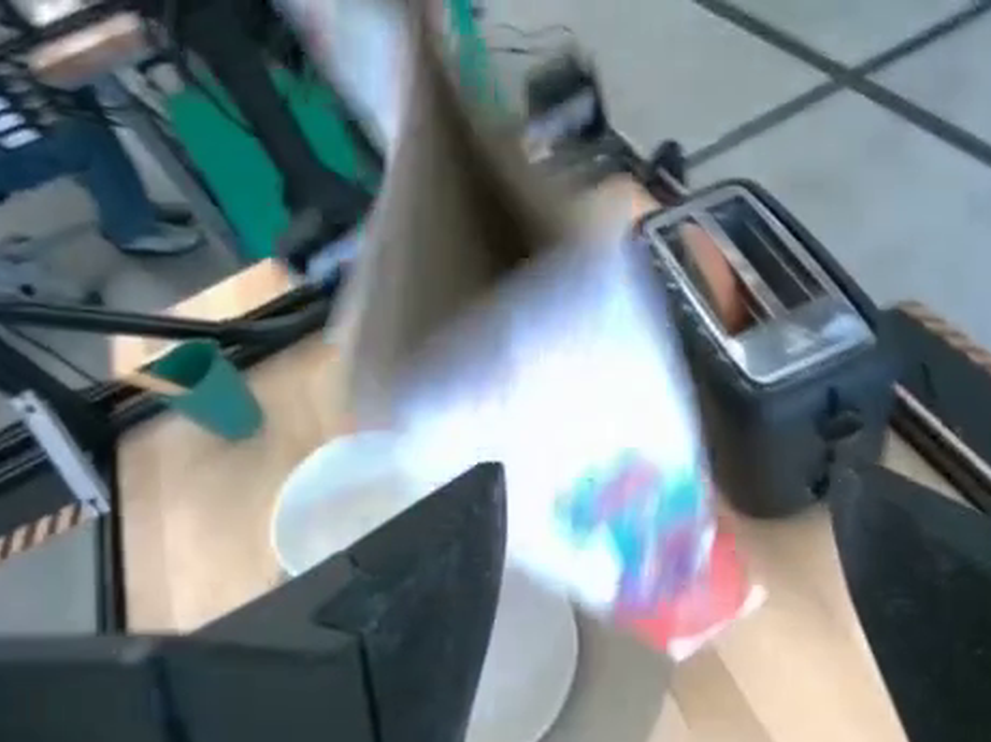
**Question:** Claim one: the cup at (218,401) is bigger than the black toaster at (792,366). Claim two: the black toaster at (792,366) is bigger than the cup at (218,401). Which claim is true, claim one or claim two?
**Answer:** Claim two.

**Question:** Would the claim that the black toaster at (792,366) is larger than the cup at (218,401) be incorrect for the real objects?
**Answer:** No.

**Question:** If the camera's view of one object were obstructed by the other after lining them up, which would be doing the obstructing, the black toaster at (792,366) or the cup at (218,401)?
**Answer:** The black toaster.

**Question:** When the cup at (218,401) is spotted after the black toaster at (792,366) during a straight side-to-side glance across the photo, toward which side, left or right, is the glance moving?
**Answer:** Left.

